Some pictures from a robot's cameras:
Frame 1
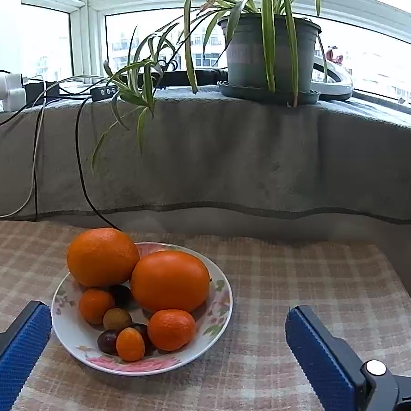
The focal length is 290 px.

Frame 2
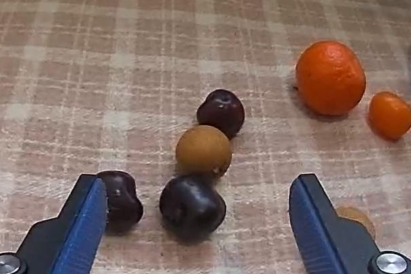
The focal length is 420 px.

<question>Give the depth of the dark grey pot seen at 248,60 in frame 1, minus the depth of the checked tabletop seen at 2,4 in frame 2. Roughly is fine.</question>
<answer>8 centimeters.</answer>
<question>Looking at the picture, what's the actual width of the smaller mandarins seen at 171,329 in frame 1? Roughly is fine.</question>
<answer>4 centimeters.</answer>
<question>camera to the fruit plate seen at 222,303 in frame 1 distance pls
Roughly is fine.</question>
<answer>26 centimeters.</answer>
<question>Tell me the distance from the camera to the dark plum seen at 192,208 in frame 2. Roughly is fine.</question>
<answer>16 centimeters.</answer>
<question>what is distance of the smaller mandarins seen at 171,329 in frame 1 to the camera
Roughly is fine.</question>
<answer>22 centimeters.</answer>
